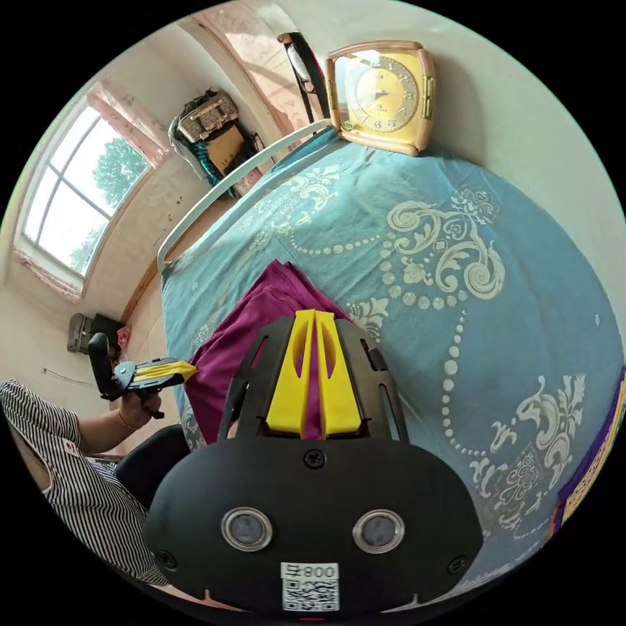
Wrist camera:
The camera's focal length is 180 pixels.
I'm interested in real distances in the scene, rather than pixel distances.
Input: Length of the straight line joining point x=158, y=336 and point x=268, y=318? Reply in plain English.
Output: Point x=158, y=336 and point x=268, y=318 sit about 226.2cm from each other.
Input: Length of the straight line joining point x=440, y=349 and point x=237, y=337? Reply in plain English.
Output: Point x=440, y=349 and point x=237, y=337 sit about 34.6cm from each other.
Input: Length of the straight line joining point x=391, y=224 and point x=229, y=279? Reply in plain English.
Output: Point x=391, y=224 and point x=229, y=279 sit about 40.2cm from each other.
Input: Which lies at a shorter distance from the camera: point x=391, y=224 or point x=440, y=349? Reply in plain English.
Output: Checking point x=391, y=224 against point x=440, y=349, the one with less depth is point x=440, y=349.
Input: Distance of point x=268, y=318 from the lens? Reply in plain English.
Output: The depth of point x=268, y=318 is 31.4cm.
